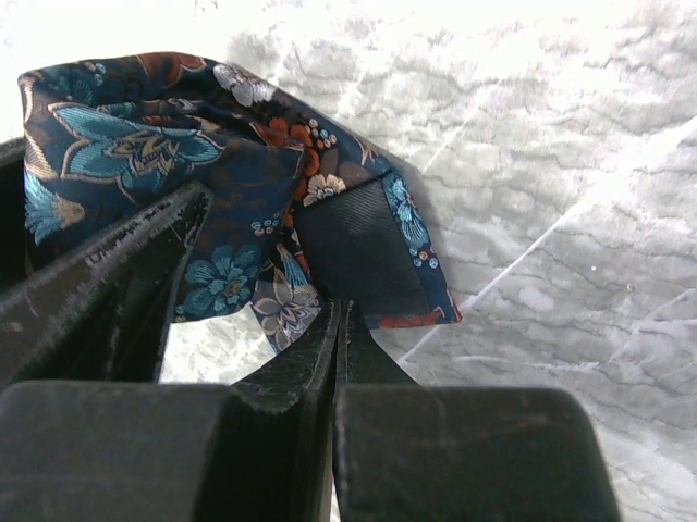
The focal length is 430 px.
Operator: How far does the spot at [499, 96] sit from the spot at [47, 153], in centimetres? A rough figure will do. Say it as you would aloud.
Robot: Eleven centimetres
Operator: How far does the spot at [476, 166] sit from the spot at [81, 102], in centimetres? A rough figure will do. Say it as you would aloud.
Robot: Eleven centimetres
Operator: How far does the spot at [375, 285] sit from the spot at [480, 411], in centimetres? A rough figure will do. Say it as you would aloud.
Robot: Twelve centimetres
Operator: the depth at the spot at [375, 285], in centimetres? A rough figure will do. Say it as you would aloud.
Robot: Fifteen centimetres
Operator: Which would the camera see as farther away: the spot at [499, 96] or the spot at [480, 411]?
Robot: The spot at [499, 96]
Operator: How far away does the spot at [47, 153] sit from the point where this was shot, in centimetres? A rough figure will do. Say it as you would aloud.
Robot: Ten centimetres
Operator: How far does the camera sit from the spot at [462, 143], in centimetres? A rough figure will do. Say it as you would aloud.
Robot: Thirteen centimetres
